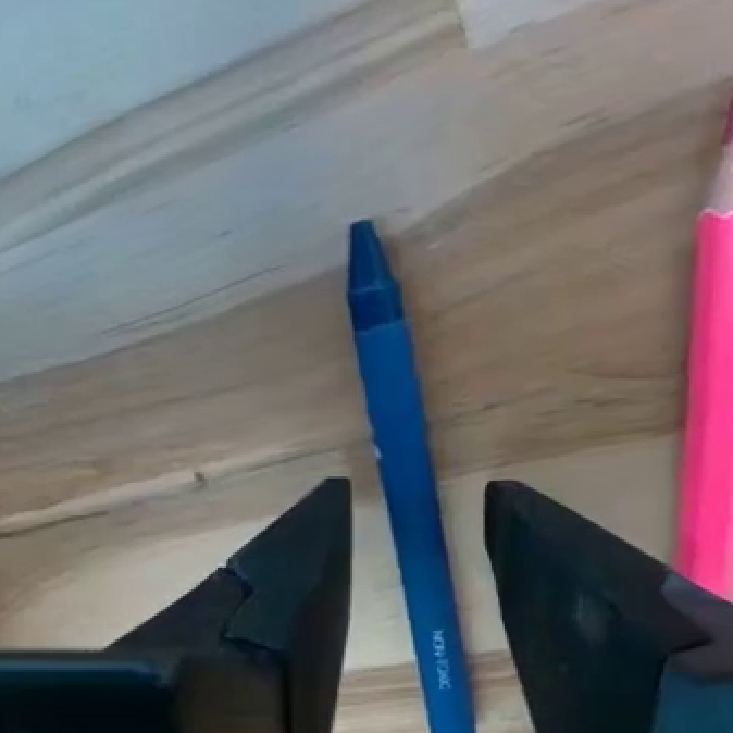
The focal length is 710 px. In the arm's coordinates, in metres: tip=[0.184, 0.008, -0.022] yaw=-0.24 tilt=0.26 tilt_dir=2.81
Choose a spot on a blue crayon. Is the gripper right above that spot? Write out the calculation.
Blue crayon: at (401, 494)
Going straight down, the gripper lands at: (437, 514)
Error right in the picture ≈ -0.004 m
Error up in the picture ≈ 0.006 m
Picture right, in the arm's axes = (cos(yaw), sin(yaw)) = (cos(-0.24), sin(-0.24)) = (0.971, -0.238)
Picture up, in the arm's axes = (-sin(yaw), cos(yaw)) = (0.238, 0.971)
Move = error right × picture right + error up × picture up = -0.004 × (0.971, -0.238) + 0.006 × (0.238, 0.971) = (-0.002, 0.007) m
Target = tip + move = (0.184, 0.008) + (-0.002, 0.007) = (0.182, 0.015) m
Length of the move = √((-0.002)² + 0.007²) = 0.007 m
Lined up (within 0.02 m)? 0.007 < 0.02, so yes
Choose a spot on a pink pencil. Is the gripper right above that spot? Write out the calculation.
Pink pencil: at (716, 366)
Going straight down, the gripper lands at: (437, 514)
Error right in the picture ≈ 0.035 m
Error up in the picture ≈ 0.028 m
Picture right, in the arm's axes = (cos(yaw), sin(yaw)) = (cos(-0.24), sin(-0.24)) = (0.971, -0.238)
Picture up, in the arm's axes = (-sin(yaw), cos(yaw)) = (0.238, 0.971)
Move = error right × picture right + error up × picture up = 0.035 × (0.971, -0.238) + 0.028 × (0.238, 0.971) = (0.041, 0.019) m
Target = tip + move = (0.184, 0.008) + (0.041, 0.019) = (0.225, 0.027) m
Length of the move = √(0.041² + 0.019²) = 0.045 m
Lined up (within 0.02 m)? 0.045 ≥ 0.02, so no
